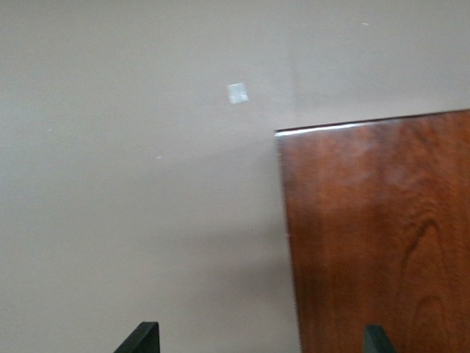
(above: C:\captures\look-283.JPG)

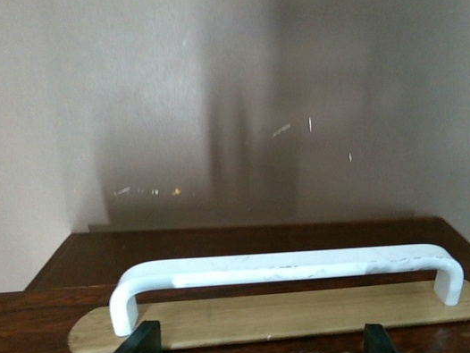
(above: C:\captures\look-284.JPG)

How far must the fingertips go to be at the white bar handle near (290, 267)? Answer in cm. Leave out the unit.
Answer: 3.8
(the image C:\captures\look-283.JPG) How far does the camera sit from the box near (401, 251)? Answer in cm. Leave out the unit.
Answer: 38.1
